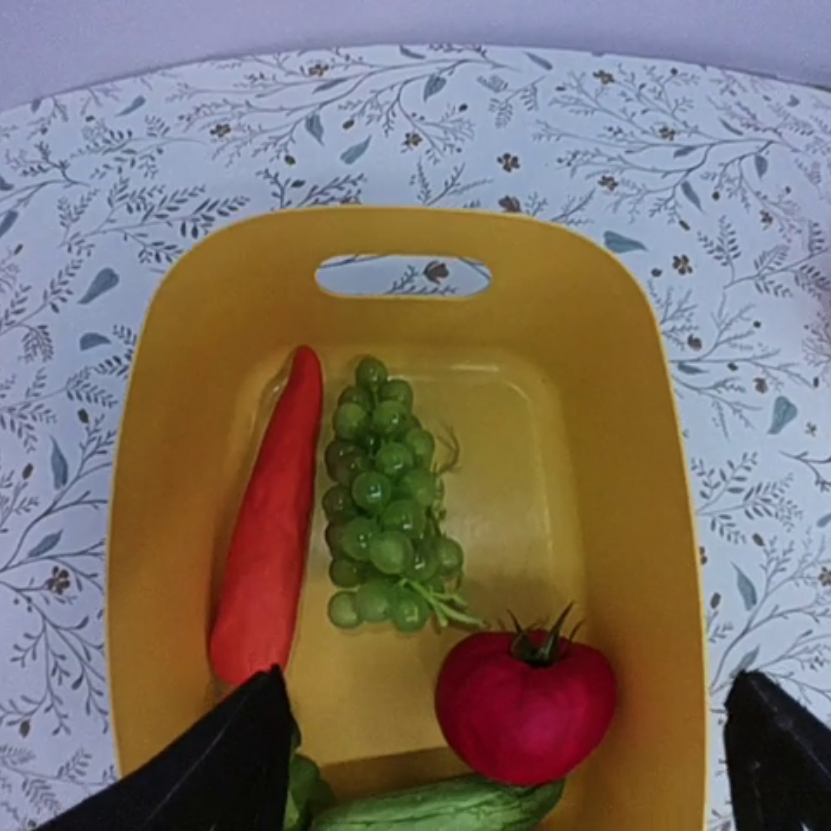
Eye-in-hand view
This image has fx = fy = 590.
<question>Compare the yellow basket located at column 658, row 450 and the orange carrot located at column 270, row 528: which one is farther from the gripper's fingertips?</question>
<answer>orange carrot</answer>
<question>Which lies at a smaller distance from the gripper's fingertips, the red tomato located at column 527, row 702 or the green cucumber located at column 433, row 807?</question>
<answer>red tomato</answer>
